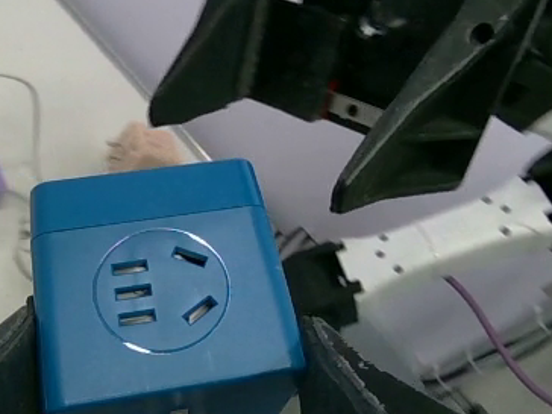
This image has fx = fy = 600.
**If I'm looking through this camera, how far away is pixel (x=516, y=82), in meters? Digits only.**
0.346

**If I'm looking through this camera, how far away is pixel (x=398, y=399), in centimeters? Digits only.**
9.2

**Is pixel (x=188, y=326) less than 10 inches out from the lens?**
Yes.

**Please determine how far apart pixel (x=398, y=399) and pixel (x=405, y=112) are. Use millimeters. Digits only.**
139

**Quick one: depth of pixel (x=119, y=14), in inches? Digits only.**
35.2

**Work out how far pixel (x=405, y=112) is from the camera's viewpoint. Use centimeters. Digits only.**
21.4

